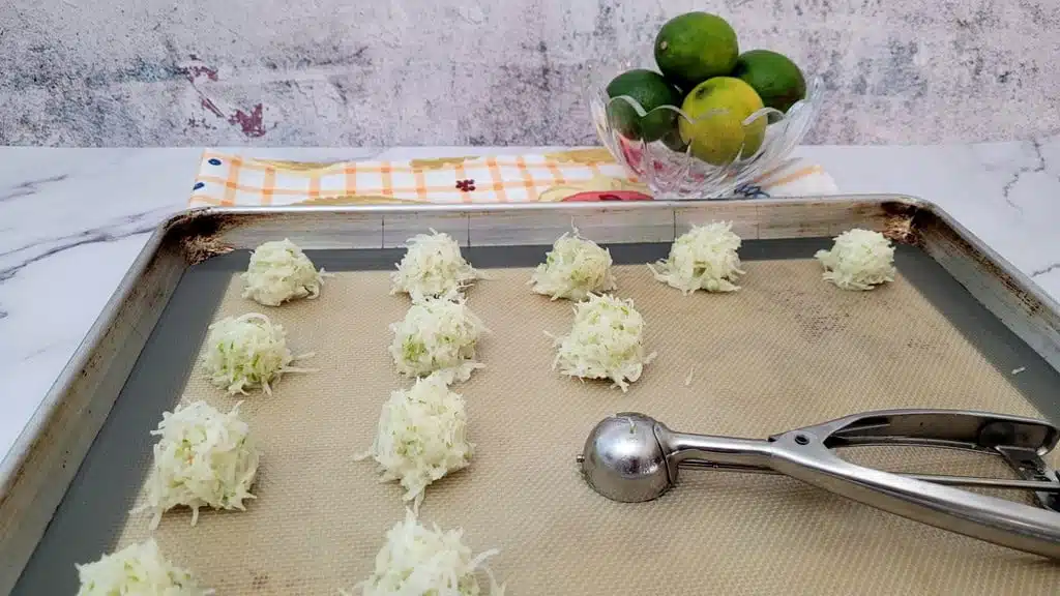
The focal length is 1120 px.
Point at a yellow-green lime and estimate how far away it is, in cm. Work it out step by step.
Location: (722, 121)
Endpoints: (722, 77), (722, 165)
Apparent span = 165 − 77 = 88 px
Real span ≈ 5.3 cm
Depth = focal length × real span / apparent span = 1120 × 5.3 / 88 = 67.5 cm
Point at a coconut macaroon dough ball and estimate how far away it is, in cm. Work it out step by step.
Location: (421, 437)
Endpoints: (404, 499), (442, 379)
Apparent span = √((442 − 404)² + (499 − 379)²) = 126 px
Real span ≈ 5.8 cm
Depth = focal length × real span / apparent span = 1120 × 5.8 / 126 = 51.6 cm
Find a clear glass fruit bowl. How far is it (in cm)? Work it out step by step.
Location: (699, 142)
Endpoints: (601, 140), (800, 140)
Apparent span = 800 − 601 = 199 px
Real span ≈ 12.5 cm
Depth = focal length × real span / apparent span = 1120 × 12.5 / 199 = 70.4 cm
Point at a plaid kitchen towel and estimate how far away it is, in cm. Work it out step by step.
Location: (460, 179)
Endpoints: (195, 179), (831, 179)
Apparent span = 831 − 195 = 636 px
Real span ≈ 45.0 cm
Depth = focal length × real span / apparent span = 1120 × 45.0 / 636 = 79.2 cm
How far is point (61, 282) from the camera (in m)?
0.686
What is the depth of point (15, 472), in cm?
48.1
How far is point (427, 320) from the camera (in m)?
0.566
